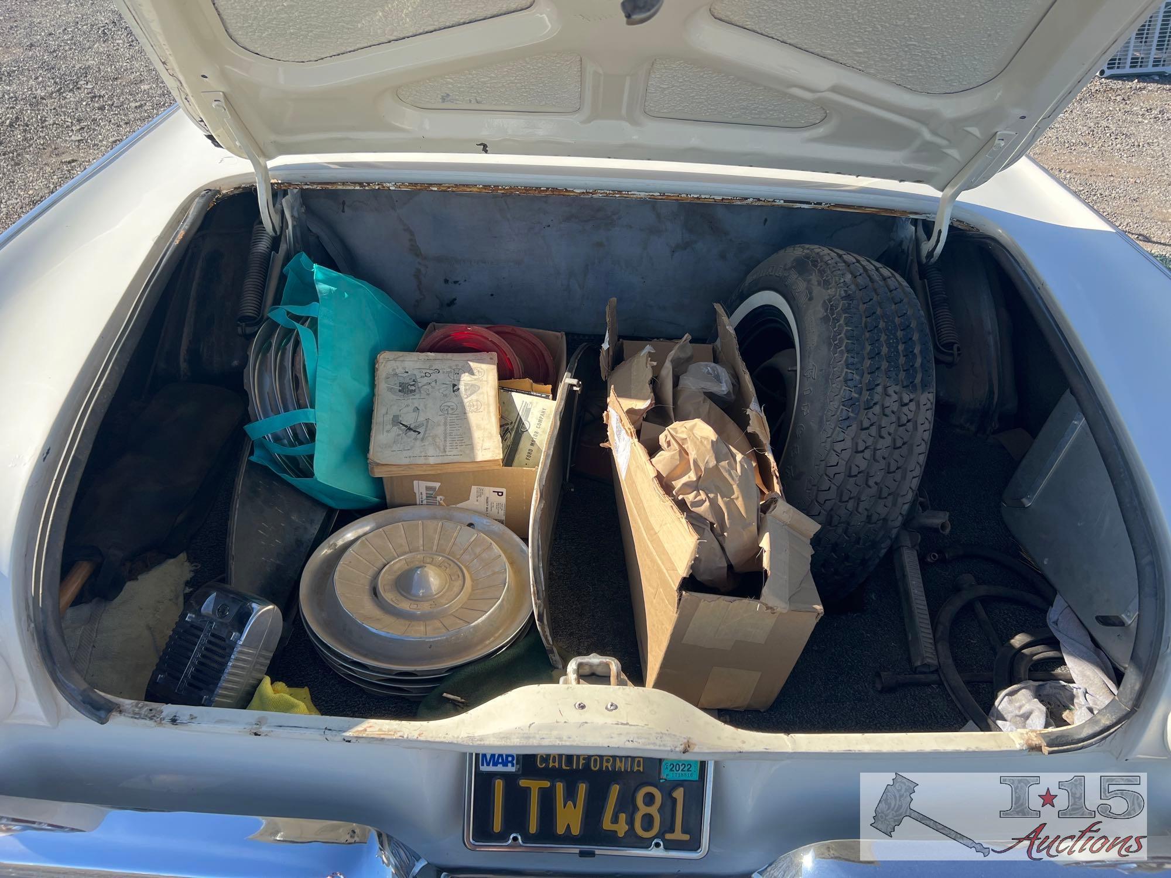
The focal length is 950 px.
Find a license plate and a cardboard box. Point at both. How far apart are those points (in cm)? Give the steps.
License plate: at (588, 804), depth ~ 114.7 cm
Cardboard box: at (666, 555), depth ~ 139.6 cm
Difference in the image plane ~ 29.4 cm
Depth difference = 139.6 - 114.7 = 24.9 cm
Distance = sqrt(difference in the image plane**2 + depth difference**2) = sqrt(29.4**2 + 24.9**2) = 38.5 cm
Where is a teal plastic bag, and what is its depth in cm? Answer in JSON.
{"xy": [334, 379], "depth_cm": 175.1}
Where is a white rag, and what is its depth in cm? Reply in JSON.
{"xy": [1057, 692], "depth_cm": 145.7}
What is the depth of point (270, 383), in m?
1.761
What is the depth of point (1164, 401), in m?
1.304
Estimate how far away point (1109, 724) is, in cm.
115.9
